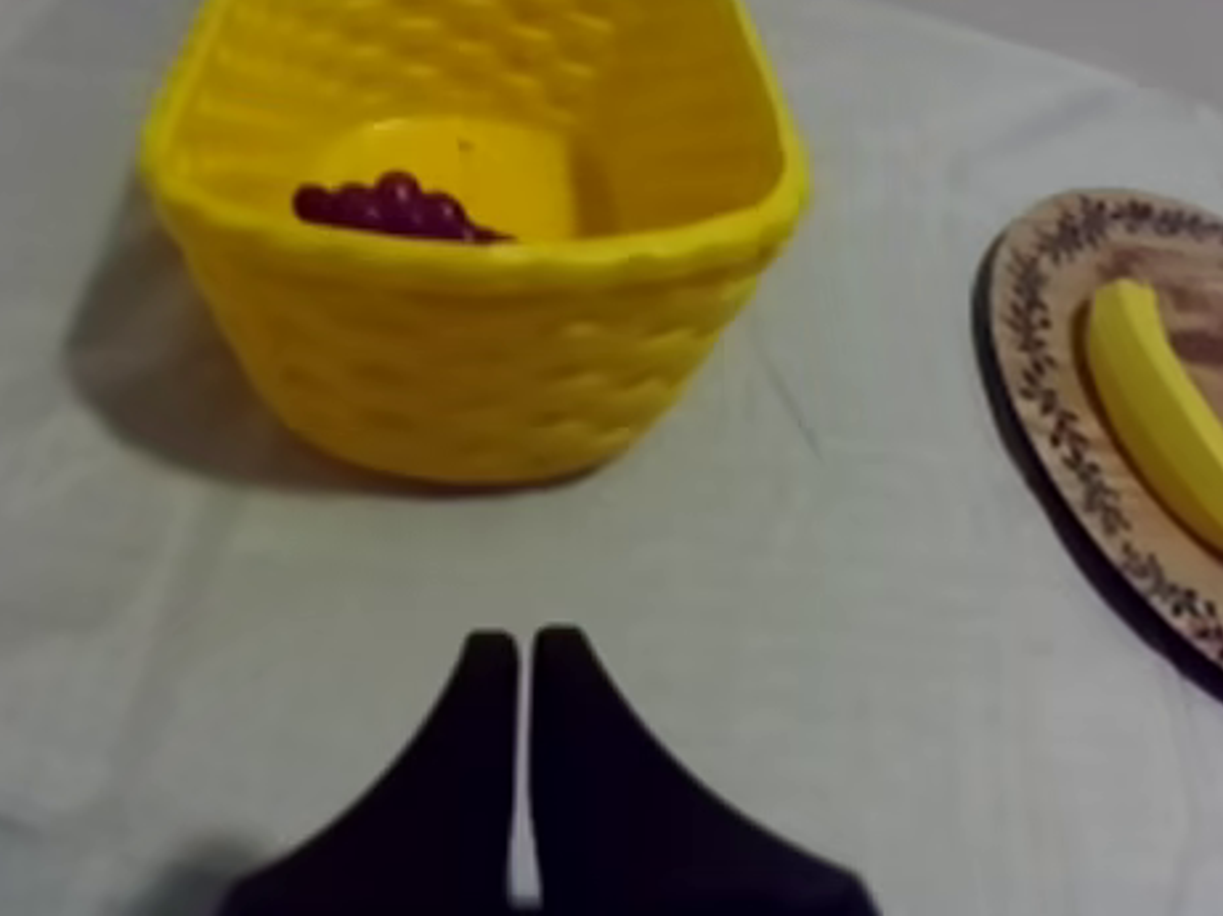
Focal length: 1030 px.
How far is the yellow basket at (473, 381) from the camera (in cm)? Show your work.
True span ~ 17.3 cm
Opposite edges: (152, 201), (805, 201)
Span in pixels = 805 - 152 = 653 px
Depth = focal length * true span / span in pixels = 1030 * 17.3 / 653 = 27.3 cm
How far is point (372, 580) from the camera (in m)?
0.31
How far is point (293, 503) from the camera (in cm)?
32.3
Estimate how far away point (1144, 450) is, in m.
0.35
